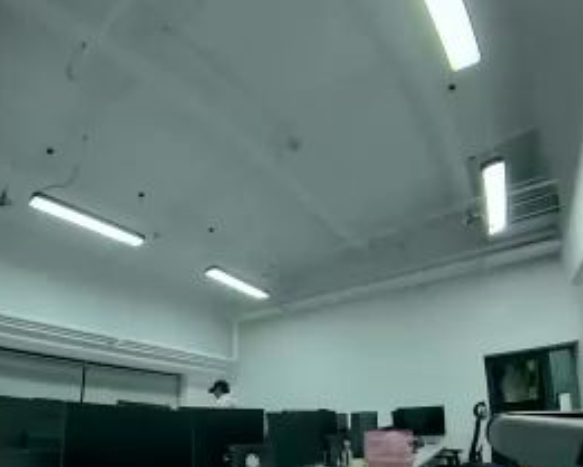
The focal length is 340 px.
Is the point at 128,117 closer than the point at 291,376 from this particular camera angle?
Yes

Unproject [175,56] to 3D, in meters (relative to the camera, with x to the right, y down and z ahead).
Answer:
(-0.764, -1.330, 2.358)

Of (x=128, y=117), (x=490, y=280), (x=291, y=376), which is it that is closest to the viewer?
(x=128, y=117)

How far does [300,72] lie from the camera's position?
8.865 feet

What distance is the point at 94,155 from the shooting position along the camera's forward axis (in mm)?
2924

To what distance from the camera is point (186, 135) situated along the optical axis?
9.850 ft

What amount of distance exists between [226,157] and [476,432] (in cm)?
383.8

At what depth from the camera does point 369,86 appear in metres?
2.890

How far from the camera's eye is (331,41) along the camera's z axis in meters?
2.520

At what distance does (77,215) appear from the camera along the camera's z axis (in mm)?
2667

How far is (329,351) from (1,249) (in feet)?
15.669

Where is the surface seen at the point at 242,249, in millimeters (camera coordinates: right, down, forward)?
(-690, 212, 4870)

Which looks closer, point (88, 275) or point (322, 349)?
point (88, 275)

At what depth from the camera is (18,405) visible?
0.847 metres

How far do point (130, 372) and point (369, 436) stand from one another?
3.707 m

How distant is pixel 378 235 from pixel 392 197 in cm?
65.3

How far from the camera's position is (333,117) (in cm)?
311.8

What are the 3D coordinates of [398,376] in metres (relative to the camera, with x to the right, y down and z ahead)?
(1.558, 1.874, 4.484)

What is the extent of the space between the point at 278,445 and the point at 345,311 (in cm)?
386.4

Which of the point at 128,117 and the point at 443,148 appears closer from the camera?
the point at 128,117

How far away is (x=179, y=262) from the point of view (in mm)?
4894

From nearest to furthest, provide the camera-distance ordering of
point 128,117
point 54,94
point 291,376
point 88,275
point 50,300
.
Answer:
point 54,94, point 128,117, point 50,300, point 88,275, point 291,376

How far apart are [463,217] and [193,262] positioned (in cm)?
384.8
